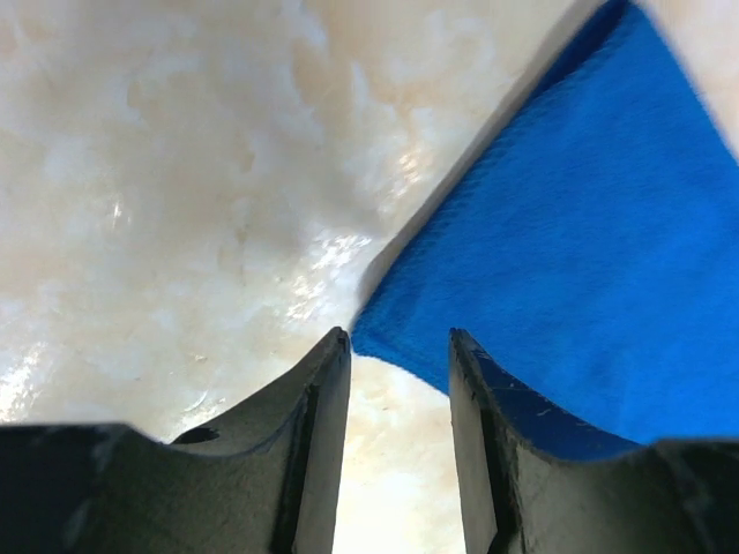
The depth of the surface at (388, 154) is 0.157 metres.
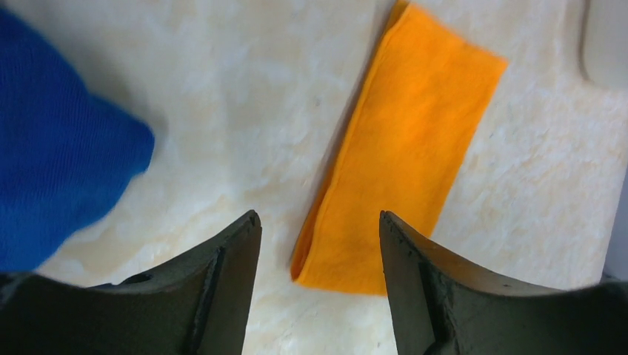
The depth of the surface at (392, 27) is 0.260 metres.
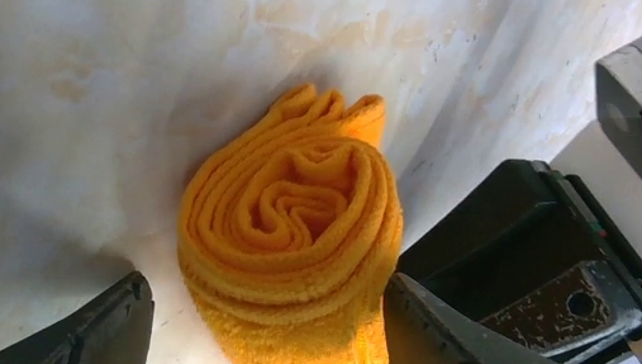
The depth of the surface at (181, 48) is 0.121 metres.
